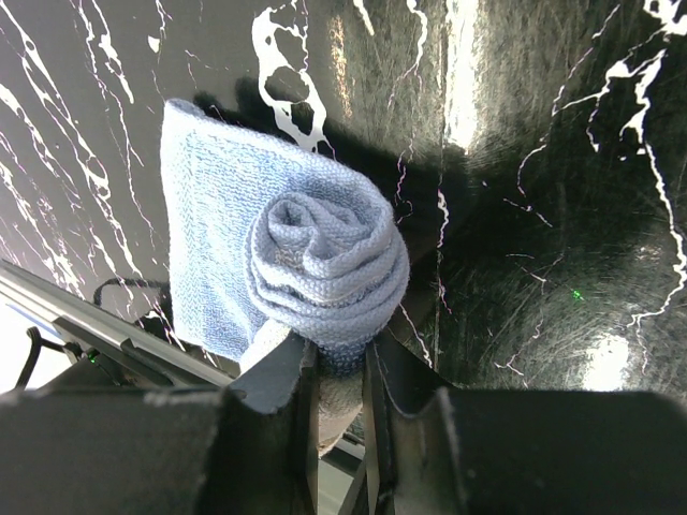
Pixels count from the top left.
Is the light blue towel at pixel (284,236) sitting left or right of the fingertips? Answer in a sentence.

With respect to the fingers, the light blue towel is located on the left.

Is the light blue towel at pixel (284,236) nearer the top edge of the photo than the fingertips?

Yes.

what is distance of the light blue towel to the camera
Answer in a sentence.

The camera sees the light blue towel at a depth of 0.114m.

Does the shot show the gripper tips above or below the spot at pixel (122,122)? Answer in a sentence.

The gripper tips appear below the spot at pixel (122,122) in the shot.

